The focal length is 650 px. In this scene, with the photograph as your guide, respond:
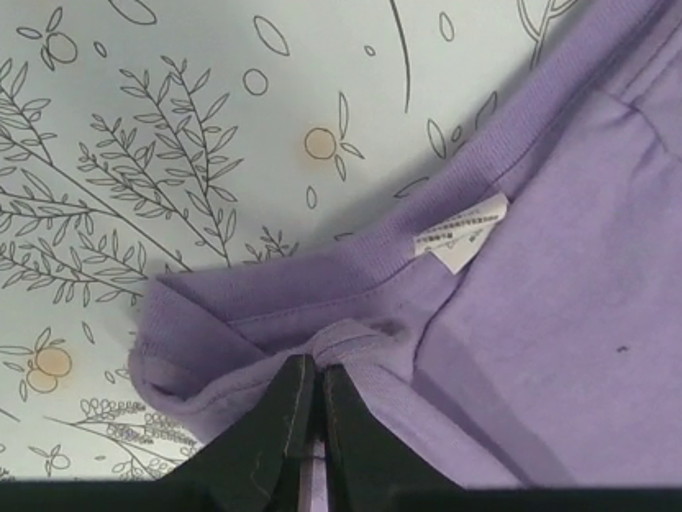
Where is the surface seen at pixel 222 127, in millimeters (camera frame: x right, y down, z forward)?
(-30, -32, 162)

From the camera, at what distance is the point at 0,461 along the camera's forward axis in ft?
0.62

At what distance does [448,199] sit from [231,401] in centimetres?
8.1

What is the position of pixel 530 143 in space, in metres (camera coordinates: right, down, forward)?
(0.049, -0.029, 0.171)

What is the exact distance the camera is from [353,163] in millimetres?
171

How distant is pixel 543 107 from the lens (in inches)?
6.60

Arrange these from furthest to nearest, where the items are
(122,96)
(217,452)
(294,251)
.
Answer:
(294,251) → (122,96) → (217,452)

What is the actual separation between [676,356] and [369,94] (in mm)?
131

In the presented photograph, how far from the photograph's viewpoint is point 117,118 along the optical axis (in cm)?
15.7

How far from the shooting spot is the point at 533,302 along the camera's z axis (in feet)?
0.63

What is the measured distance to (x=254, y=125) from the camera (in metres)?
0.16

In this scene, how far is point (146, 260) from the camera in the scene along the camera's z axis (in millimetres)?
172

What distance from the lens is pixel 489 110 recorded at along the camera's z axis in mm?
172

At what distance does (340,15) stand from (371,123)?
0.089ft

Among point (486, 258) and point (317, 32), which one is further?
point (486, 258)

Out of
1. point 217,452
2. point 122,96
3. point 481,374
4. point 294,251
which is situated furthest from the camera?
point 481,374

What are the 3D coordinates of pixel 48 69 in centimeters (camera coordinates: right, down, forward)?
(-6.8, -4.3, 15.0)

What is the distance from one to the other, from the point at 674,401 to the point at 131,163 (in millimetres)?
187

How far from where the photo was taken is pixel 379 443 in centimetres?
9.2

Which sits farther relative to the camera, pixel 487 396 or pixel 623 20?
pixel 487 396

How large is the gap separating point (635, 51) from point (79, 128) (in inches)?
5.40

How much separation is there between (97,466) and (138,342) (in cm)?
4.9
